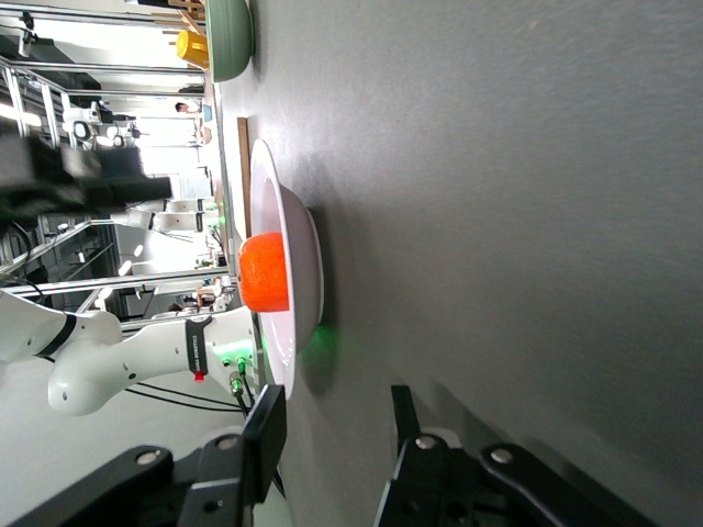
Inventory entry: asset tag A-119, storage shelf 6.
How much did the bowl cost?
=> The photo doesn't show what the bowl cost.
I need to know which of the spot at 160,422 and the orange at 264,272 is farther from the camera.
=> the spot at 160,422
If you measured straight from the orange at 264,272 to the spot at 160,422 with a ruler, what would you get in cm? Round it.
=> 78 centimetres
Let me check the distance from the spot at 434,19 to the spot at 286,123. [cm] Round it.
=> 28 centimetres
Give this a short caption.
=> An orange in a pale bowl on a robot lab table.
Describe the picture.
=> A sideways view from a black gripper shows a grey tabletop with a pale bowl holding an orange, a green container, a yellow cup and white robot arms in a lab.
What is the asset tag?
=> The asset tag is A-119.
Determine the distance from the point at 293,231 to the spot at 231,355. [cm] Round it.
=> 67 centimetres
